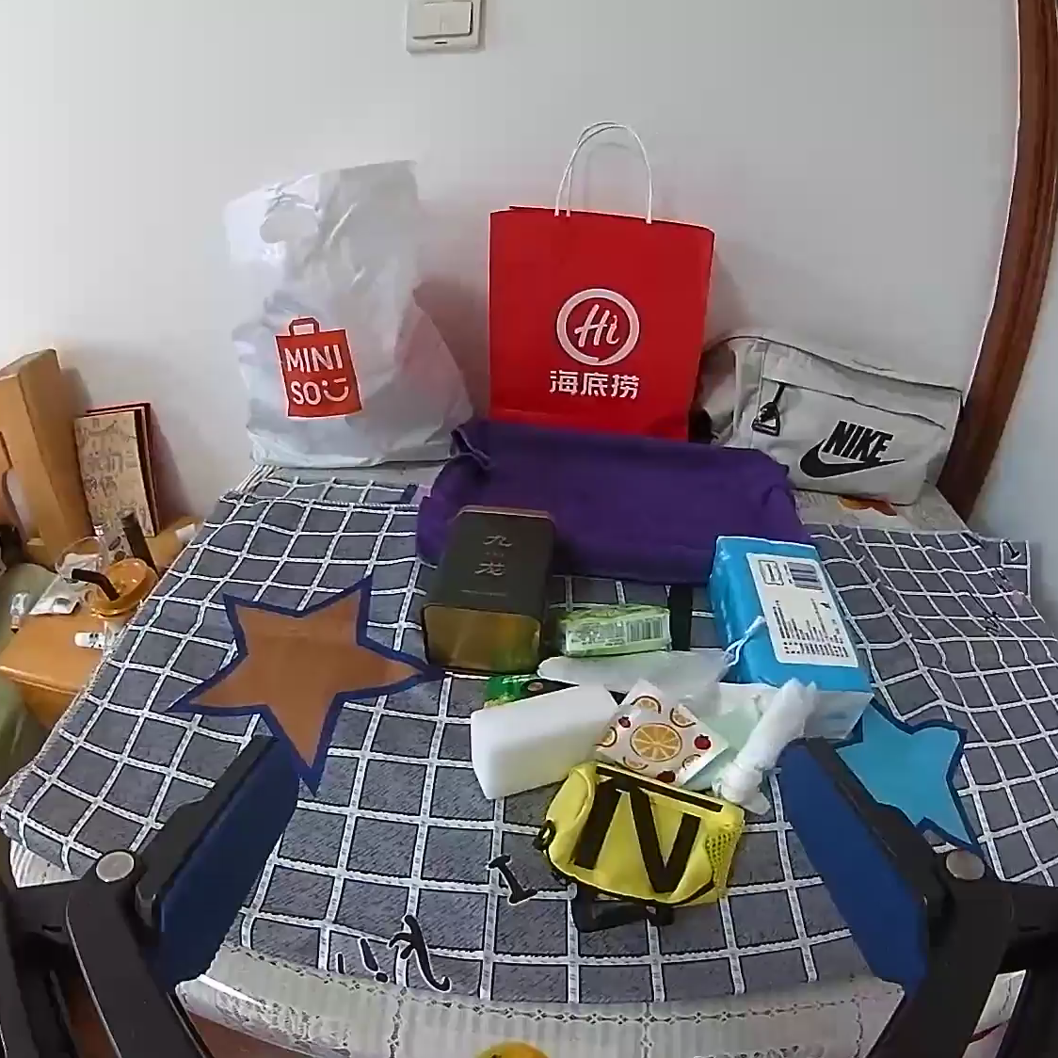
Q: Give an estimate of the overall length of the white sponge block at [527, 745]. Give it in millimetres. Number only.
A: 77
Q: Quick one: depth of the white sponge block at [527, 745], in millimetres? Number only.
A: 299
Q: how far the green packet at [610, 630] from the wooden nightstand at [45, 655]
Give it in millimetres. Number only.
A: 746
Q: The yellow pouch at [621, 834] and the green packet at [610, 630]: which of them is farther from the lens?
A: green packet
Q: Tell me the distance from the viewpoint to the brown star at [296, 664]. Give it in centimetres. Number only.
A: 38.9
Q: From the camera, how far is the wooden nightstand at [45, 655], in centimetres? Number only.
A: 56.6
